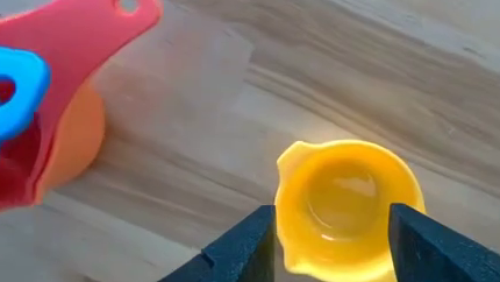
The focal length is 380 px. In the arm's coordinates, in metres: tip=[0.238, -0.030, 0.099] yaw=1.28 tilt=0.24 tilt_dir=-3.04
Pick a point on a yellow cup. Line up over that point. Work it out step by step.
Yellow cup: at (344, 177)
Where the gripper would land: (337, 162)
Gap right in the image ≈ 0.005 m
Gap up in the image ≈ -0.009 m
Image right, in the arm's axes = (cos(yaw), sin(yaw)) = (cos(1.28), sin(1.28)) = (0.287, 0.958)
Image up, in the arm's axes = (-sin(yaw), cos(yaw)) = (-0.958, 0.287)
Move = gap right × image right + gap up × image up = 0.005 × (0.287, 0.958) + (-0.009) × (-0.958, 0.287) = (0.010, 0.002) m
New position = tip + move = (0.238, -0.030) + (0.010, 0.002) = (0.248, -0.028) m
Distance to move = √(0.010² + 0.002²) = 0.010 m
Lined up before the move (within 0.02 m)? 0.010 < 0.02, so yes
